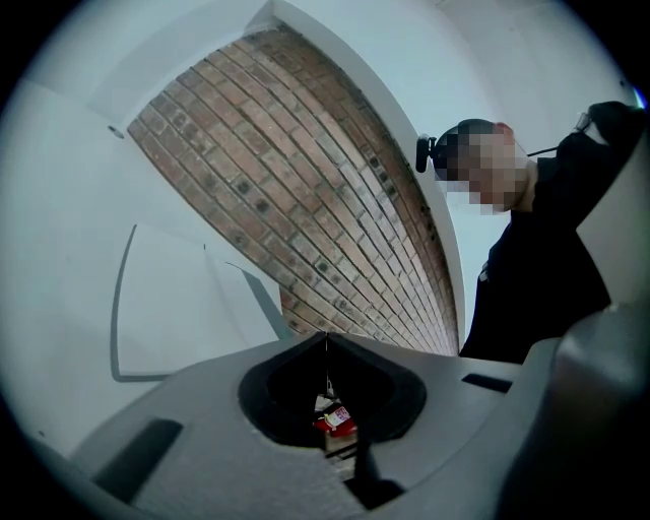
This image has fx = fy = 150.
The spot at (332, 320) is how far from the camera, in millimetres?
Its depth is about 625 millimetres.
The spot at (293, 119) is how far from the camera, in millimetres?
Its depth is about 375 millimetres.
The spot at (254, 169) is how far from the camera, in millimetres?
Its depth is about 386 millimetres.
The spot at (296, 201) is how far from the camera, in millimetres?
Its depth is about 454 millimetres.
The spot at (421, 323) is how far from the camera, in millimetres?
Its depth is about 931 millimetres.
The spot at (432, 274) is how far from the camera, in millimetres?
Its depth is about 804 millimetres.
